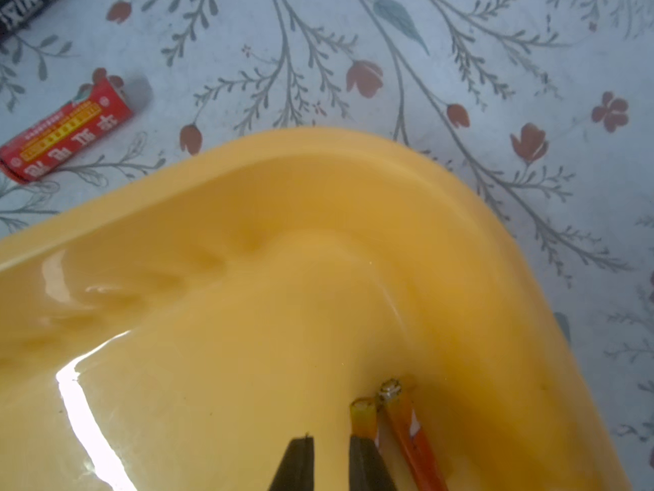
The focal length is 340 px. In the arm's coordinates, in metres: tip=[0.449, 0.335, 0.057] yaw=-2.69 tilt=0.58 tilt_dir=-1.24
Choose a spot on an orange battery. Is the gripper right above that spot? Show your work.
Orange battery: pixel (397, 397)
Going straight down, the gripper lands at: (325, 419)
Error right in the image ≈ 0.025 m
Error up in the image ≈ 0.010 m
Image right, in the arm's axes = (cos(yaw), sin(yaw)) = (cos(-2.69), sin(-2.69)) = (-0.900, -0.436)
Image up, in the arm's axes = (-sin(yaw), cos(yaw)) = (0.436, -0.900)
Move = error right × image right + error up × image up = 0.025 × (-0.900, -0.436) + 0.010 × (0.436, -0.900) = (-0.018, -0.020) m
Goal = tip + move = (0.449, 0.335) + (-0.018, -0.020) = (0.431, 0.315) m
Distance to move = √((-0.018)² + (-0.020)²) = 0.027 m
Lined up (within 0.02 m)? 0.027 ≥ 0.02, so no
